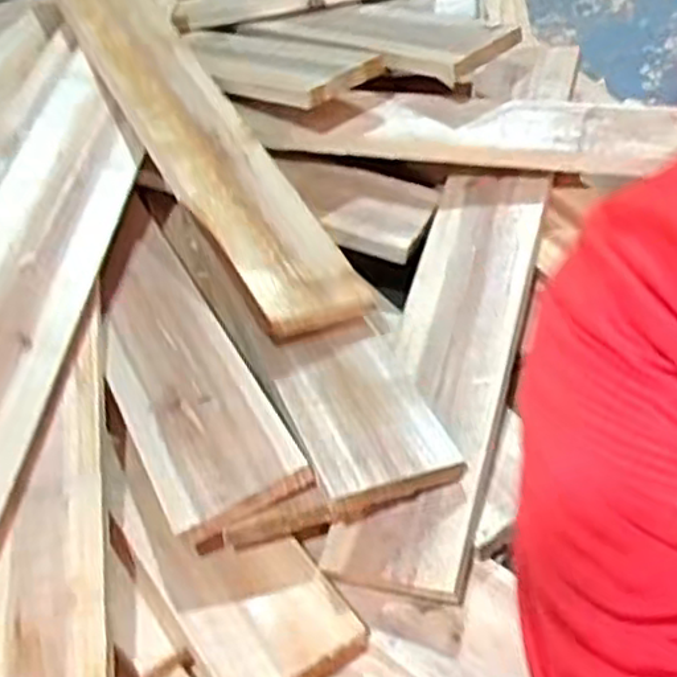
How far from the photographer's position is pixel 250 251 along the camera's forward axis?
558mm

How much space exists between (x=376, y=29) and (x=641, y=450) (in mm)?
559

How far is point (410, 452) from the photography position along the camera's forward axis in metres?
0.489

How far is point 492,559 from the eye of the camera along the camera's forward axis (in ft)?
1.612

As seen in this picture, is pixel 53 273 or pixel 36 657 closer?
pixel 36 657

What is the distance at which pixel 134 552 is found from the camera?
1.626 ft

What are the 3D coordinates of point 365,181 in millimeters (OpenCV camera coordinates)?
(22, -124, 686)

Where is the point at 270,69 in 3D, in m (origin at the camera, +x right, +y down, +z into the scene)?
(-0.054, -0.214, 0.688)

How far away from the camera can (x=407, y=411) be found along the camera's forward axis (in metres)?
0.514

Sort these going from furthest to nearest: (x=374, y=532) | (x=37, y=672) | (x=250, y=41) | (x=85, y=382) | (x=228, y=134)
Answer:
(x=250, y=41) > (x=228, y=134) > (x=85, y=382) > (x=374, y=532) > (x=37, y=672)

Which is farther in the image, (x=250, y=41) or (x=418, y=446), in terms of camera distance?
(x=250, y=41)

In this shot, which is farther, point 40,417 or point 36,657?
point 40,417

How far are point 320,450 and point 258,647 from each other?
0.351ft

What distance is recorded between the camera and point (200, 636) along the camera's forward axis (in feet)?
1.491

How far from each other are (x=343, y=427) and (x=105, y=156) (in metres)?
0.301

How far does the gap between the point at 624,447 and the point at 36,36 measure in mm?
663

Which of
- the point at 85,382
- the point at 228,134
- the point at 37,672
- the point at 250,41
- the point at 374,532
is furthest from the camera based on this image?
the point at 250,41

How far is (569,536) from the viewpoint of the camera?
0.290m

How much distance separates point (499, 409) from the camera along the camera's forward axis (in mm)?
522

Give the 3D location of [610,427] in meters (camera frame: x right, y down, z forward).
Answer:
(0.092, 0.030, 0.290)

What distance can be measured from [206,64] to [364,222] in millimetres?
220

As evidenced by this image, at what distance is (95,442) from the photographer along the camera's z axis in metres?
0.528

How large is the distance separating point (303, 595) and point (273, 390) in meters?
0.122
